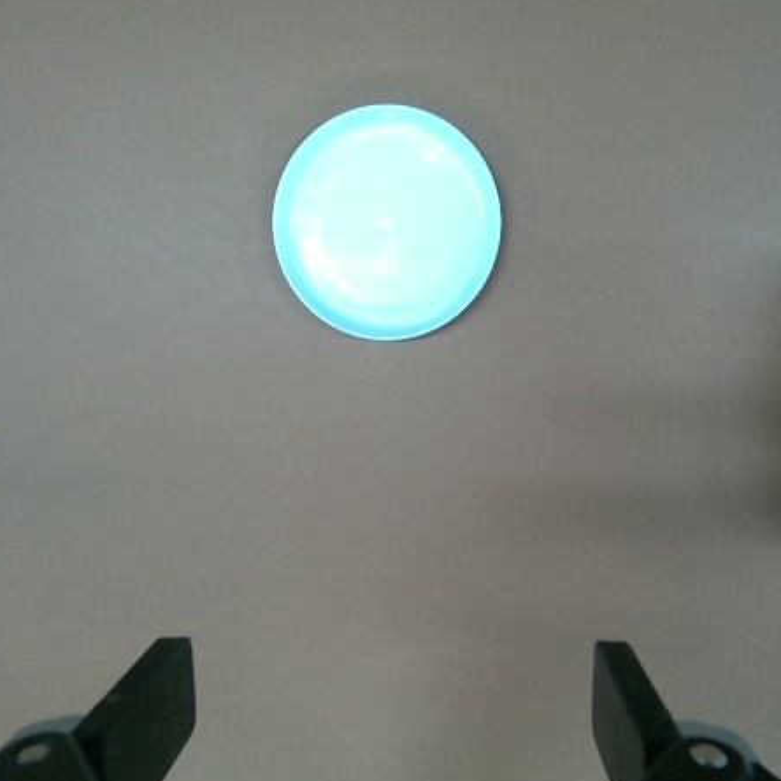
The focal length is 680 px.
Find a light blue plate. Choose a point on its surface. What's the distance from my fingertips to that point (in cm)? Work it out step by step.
Where the fingertips would meet: pixel (393, 678), depth: about 16.4 cm
Light blue plate: pixel (385, 202), depth: about 55.5 cm
Ahead = object depth - fingertip depth = 55.5 - 16.4 = 39.1 cm
Right of the fingertips: about -3.1 cm
Down from the fingertips: about -24.1 cm
Distance = sqrt(ahead^2 + right^2 + down^2) = sqrt(39.1^2 + (-3.1)^2 + (-24.1)^2) = 46.0 cm
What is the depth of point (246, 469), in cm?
60.3
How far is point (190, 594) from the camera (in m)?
0.624
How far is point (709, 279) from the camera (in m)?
0.559
